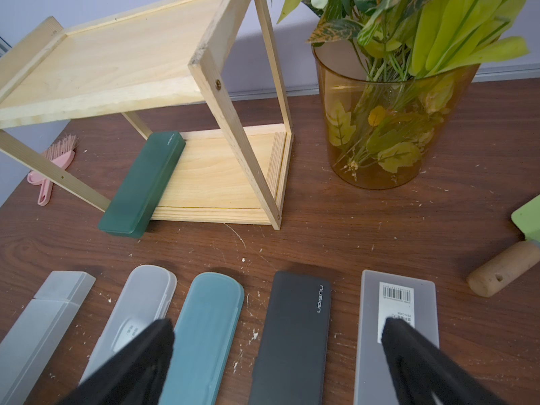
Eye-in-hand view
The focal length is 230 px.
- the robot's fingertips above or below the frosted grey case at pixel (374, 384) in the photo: above
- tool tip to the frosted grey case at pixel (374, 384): 18.6 cm
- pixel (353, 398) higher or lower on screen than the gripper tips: lower
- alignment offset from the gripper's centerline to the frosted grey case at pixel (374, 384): right: 9.9 cm / down: 14.7 cm
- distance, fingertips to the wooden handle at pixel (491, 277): 24.9 cm
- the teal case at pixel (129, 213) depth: 37.8 cm
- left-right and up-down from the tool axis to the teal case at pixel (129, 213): left: 23.2 cm / down: 9.5 cm
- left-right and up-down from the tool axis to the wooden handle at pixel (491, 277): right: 21.5 cm / down: 6.9 cm
